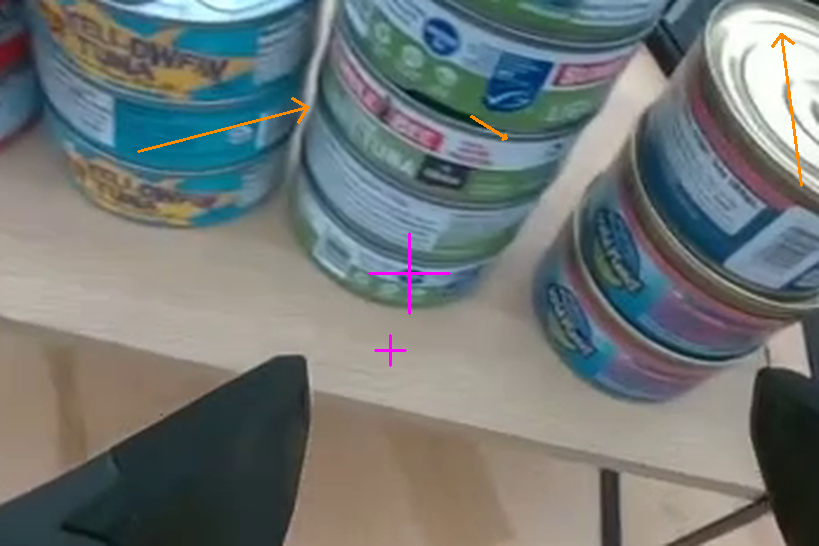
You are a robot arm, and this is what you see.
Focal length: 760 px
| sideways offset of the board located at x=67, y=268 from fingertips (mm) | left: 140 |
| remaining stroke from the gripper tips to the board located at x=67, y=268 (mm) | 131 |
